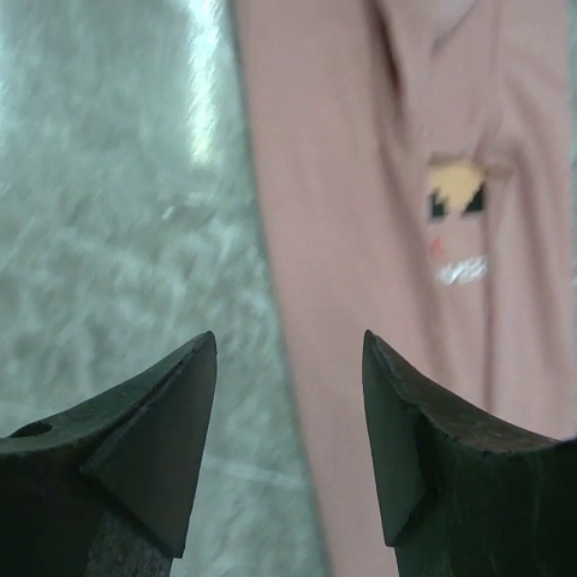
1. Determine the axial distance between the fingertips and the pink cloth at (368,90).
20.7 centimeters
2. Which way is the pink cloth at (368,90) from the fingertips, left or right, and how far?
Right: 4.5 centimeters
